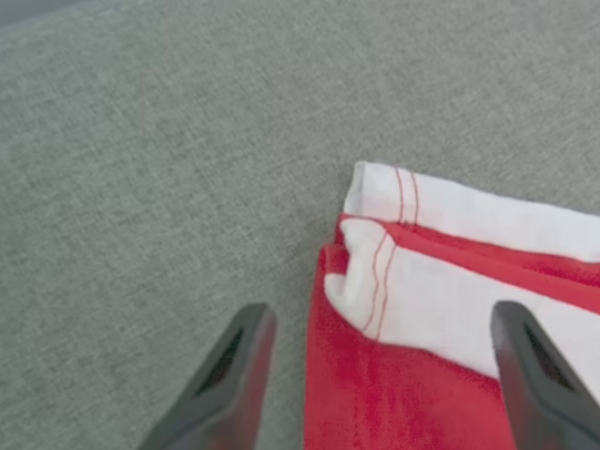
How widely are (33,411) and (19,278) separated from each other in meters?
0.031

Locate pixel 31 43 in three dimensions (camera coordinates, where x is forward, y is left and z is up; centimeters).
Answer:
(15.6, 7.0, 4.7)

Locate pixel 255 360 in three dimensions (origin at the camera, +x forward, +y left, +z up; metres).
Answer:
(0.093, 0.007, -0.023)

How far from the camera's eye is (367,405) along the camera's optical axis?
0.137 meters

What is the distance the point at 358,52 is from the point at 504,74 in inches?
2.04

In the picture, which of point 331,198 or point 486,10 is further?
point 486,10

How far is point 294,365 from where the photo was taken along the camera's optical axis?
0.139m

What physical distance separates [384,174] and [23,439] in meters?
0.108

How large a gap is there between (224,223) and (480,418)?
3.34 inches

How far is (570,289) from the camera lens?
5.88 inches

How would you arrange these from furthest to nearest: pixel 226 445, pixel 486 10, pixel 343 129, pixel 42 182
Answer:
pixel 486 10 → pixel 343 129 → pixel 42 182 → pixel 226 445

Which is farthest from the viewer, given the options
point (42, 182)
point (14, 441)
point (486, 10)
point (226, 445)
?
point (486, 10)

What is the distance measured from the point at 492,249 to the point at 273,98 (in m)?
0.077

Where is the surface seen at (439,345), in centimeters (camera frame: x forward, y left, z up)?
(13.8, -3.7, -3.2)

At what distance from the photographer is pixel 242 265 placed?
0.474ft

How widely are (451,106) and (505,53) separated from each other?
0.108ft

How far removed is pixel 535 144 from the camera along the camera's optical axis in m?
0.176

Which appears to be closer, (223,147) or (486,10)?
(223,147)

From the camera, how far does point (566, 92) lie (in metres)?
0.186

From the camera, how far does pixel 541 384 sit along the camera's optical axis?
7.7 cm

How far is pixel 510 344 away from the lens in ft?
0.283

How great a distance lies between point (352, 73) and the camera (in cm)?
17.0

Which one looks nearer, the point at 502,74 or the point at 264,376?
the point at 264,376
